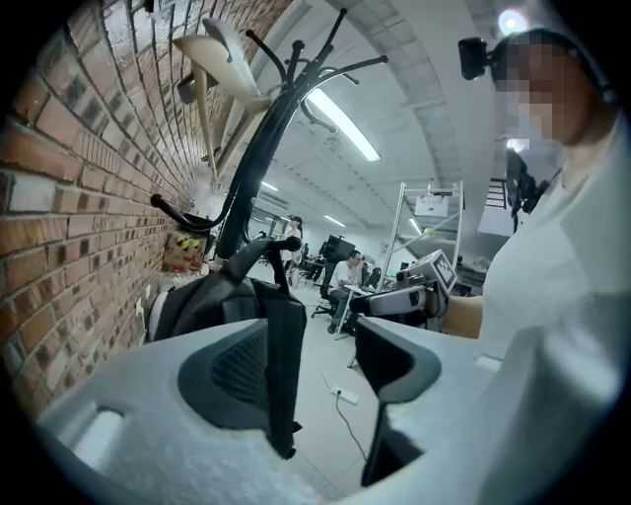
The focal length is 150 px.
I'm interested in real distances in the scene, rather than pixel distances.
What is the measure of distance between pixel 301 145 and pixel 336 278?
2603mm

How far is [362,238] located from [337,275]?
2836 mm

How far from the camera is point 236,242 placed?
0.787 ft

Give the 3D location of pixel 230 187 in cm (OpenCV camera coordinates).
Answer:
(-14.9, -10.9, 22.7)

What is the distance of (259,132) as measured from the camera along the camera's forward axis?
229 mm

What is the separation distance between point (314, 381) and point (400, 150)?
10.134 ft

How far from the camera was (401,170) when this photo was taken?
7.456 ft

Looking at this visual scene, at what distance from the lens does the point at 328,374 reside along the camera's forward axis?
1.158m

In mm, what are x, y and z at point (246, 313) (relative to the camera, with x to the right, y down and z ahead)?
(-87, 79, 170)

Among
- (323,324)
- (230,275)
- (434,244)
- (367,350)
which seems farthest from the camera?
(323,324)

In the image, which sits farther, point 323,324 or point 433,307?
point 323,324

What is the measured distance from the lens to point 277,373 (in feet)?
0.647

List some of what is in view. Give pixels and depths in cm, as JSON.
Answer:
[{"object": "black strap", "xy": [287, 365], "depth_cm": 21.0}]

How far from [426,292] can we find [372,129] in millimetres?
2415

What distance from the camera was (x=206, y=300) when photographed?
12.3 cm

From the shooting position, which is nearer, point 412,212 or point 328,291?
point 412,212

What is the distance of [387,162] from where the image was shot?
223.5 cm

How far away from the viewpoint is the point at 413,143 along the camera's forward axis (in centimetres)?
160.8
